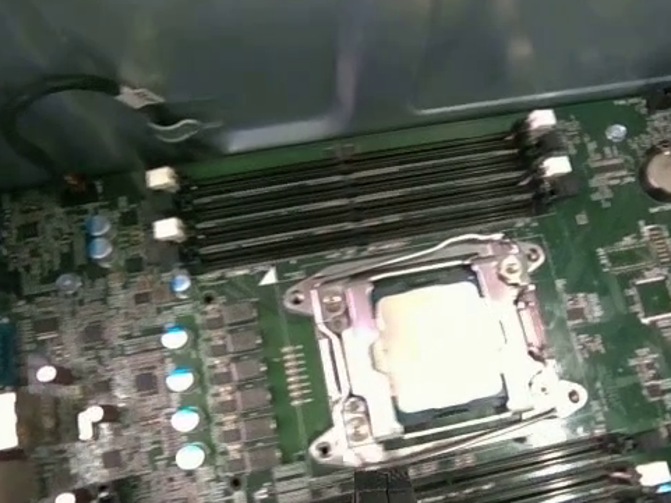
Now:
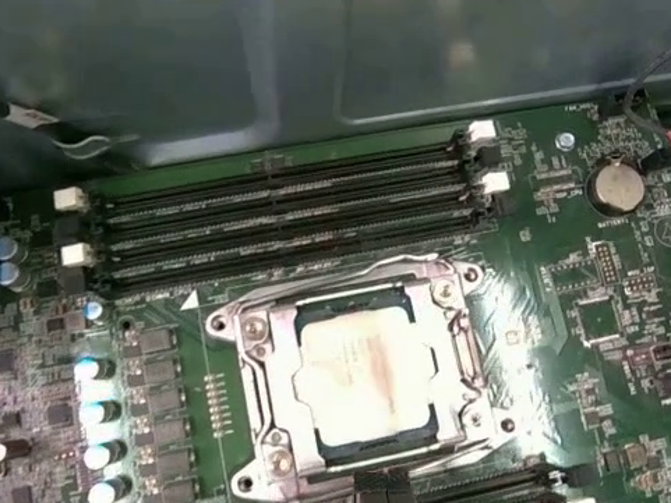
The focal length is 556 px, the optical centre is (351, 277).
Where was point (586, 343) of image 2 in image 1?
[644, 320]
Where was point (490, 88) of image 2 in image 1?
[548, 80]
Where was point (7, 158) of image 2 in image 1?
[106, 139]
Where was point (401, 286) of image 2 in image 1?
[468, 263]
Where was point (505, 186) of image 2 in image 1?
[567, 169]
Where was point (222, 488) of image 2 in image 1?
[301, 454]
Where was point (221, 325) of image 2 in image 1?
[297, 300]
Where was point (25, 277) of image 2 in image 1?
[114, 254]
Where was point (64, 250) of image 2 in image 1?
[158, 224]
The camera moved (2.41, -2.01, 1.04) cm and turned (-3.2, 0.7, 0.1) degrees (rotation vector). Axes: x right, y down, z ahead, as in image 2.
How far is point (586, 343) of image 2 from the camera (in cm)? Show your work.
Same point in image 1: (644, 320)
Lens distortion: small
Corrected for the turn = (644, 320) rotated by (3.2, -0.7, -0.1) degrees = (635, 288)
Parallax in y = 288 − 343 = -55 px
Pixels from centre = 288 − 277 = 11 px
Depth = (focal length × move down − pixels from centre × move ahead) ÷ parallax = (556 × (-2.01) − 11 × 1.04) ÷ (-55) = (-1117.56 − 11.44) ÷ (-55) = -1129 ÷ (-55) = 20.5 cm
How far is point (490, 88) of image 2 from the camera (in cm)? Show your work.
Same point in image 1: (548, 80)
Lens distortion: small
Corrected for the turn = (548, 80) rotated by (3.2, -0.7, -0.1) degrees = (544, 45)
Parallax in x = 544 − 490 = 54 px
Pixels from centre = 544 − 351 = 193 px
Depth = (focal length × move right − pixels from centre × move ahead) ÷ parallax = (556 × 2.41 − 193 × 1.04) ÷ 54 = (1339.96 − 200.72) ÷ 54 = 1139.24 ÷ 54 = 21.1 cm
